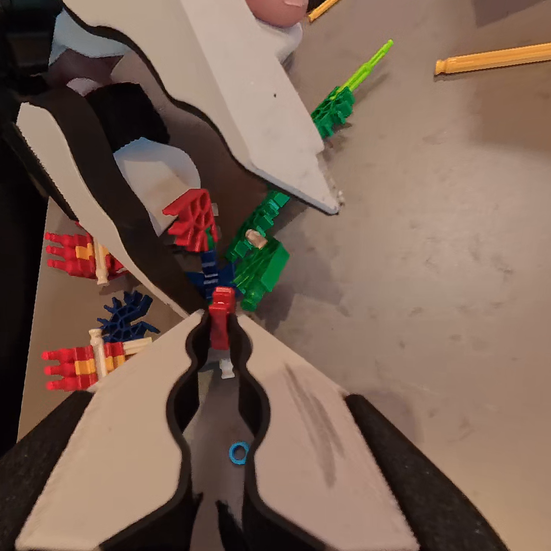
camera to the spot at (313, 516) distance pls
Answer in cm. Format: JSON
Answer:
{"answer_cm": 6.2}
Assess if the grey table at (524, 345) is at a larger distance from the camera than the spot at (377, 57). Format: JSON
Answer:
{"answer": false}
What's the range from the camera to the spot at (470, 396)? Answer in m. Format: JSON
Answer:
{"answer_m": 0.156}
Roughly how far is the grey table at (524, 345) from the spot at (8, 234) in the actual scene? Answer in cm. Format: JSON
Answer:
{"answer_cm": 35.5}
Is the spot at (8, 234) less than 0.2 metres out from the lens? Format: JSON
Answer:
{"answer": false}
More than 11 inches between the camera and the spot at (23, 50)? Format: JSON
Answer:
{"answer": false}
